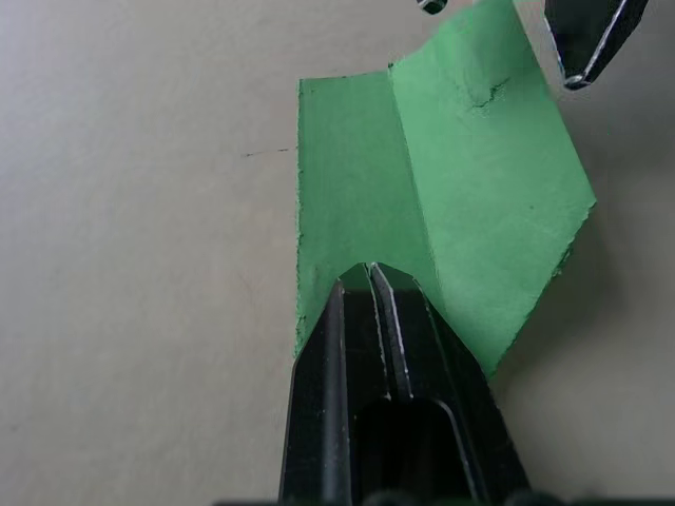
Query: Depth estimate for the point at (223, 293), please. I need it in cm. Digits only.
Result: 10.2
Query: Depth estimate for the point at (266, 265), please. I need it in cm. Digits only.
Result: 10.6
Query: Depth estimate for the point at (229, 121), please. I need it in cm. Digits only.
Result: 13.6
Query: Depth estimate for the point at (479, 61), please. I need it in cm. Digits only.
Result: 11.4
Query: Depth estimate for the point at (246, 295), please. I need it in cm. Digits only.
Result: 10.2
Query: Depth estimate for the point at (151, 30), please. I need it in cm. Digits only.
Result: 16.3
